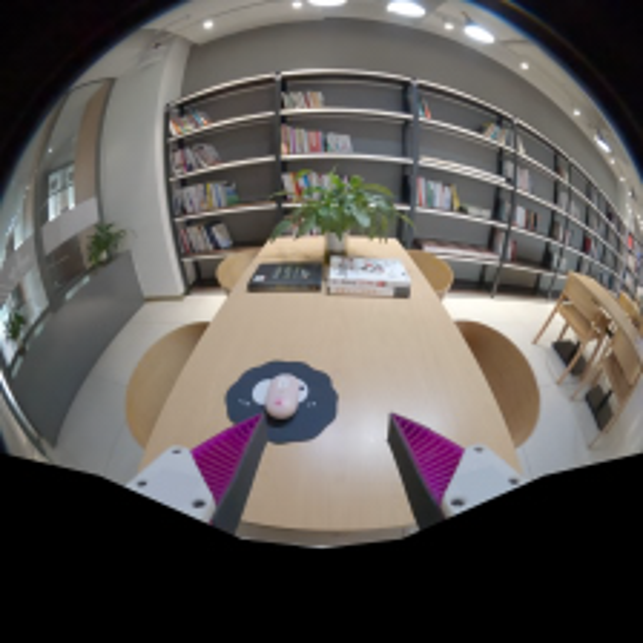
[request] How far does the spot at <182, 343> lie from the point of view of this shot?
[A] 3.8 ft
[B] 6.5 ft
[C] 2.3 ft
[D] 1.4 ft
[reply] C
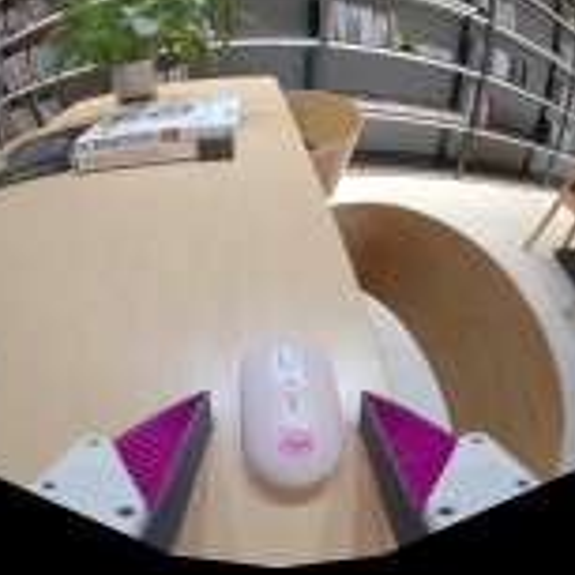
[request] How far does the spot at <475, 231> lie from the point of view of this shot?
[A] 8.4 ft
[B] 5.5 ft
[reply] B
